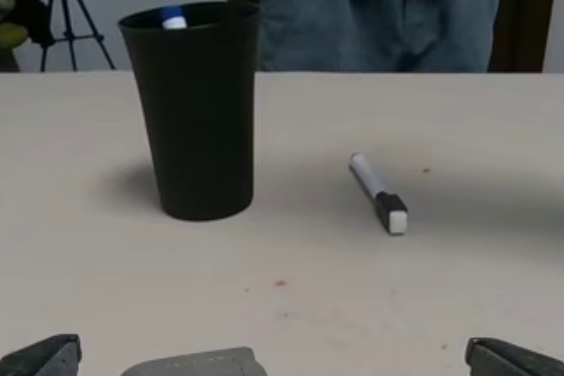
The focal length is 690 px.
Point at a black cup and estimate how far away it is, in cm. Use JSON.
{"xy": [194, 74], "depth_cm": 36.4}
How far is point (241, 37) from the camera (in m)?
0.363
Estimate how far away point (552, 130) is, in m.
0.494
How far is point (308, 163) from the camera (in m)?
0.484
